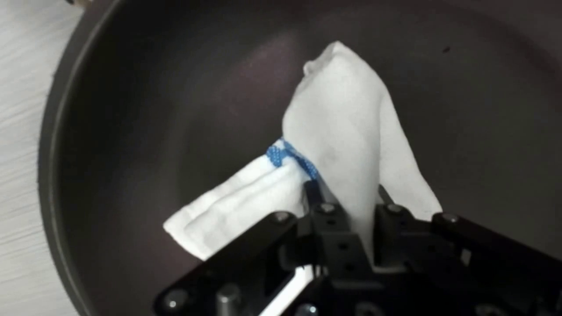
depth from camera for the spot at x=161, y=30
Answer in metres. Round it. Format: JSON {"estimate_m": 0.13}
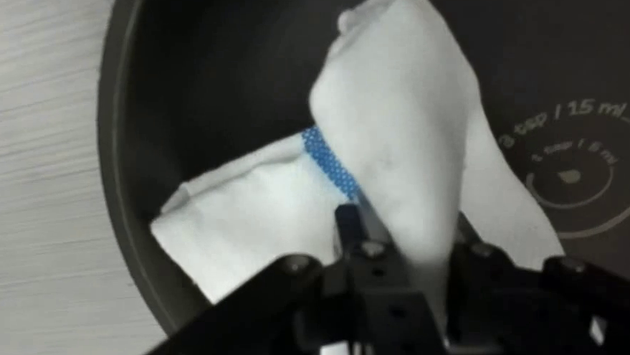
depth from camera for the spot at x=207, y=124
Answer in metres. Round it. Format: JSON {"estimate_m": 0.19}
